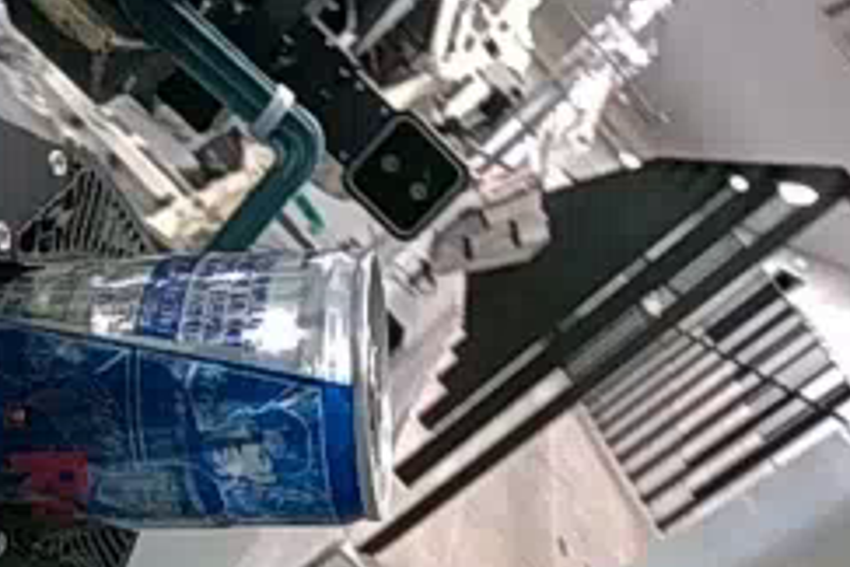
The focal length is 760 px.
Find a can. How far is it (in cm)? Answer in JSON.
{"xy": [138, 393], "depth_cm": 12.3}
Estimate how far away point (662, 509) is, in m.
3.610
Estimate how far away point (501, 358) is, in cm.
200.0
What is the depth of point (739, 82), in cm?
515.8
